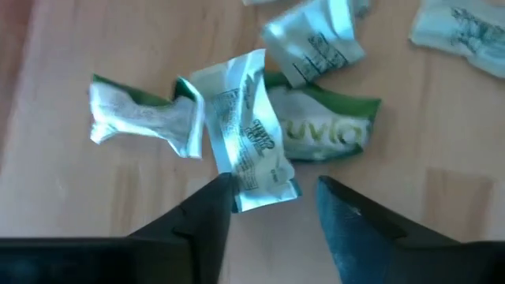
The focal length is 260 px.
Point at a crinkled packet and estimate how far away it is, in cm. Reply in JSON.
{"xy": [132, 111], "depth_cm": 8.9}
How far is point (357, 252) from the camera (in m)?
0.074
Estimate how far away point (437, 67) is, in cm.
10.7
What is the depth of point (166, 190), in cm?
9.9
